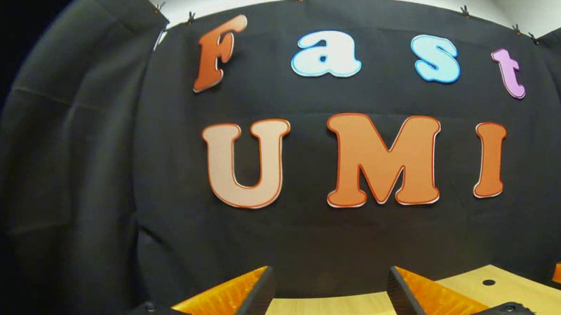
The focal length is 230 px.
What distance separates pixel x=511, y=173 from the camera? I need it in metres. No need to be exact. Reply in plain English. Maybe 0.49 m.
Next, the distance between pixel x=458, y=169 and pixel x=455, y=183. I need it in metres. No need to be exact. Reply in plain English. About 0.05 m.
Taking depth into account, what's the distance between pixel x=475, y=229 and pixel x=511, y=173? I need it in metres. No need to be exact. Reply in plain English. Roughly 0.28 m in a straight line.
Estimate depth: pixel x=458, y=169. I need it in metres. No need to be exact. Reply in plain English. That's 0.57 m.
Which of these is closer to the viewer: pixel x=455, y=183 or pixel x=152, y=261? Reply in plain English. Pixel x=455, y=183 sits closer.
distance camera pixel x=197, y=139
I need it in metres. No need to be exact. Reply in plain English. 0.74 m from the camera.
